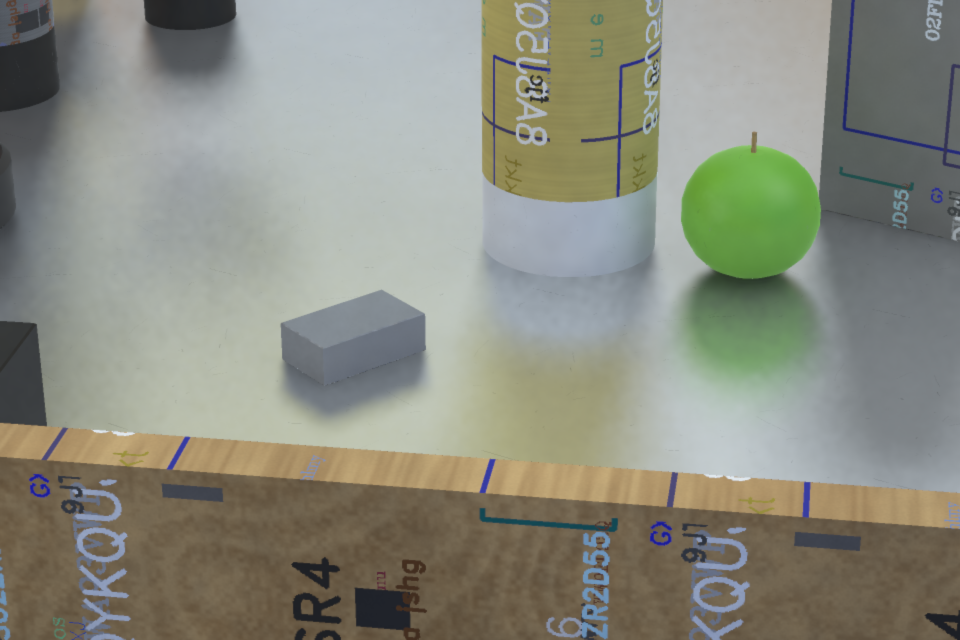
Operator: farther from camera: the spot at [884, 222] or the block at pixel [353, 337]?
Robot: spot at [884, 222]
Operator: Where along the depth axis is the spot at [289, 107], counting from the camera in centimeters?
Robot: 131.4
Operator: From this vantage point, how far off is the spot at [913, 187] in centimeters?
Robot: 113.6
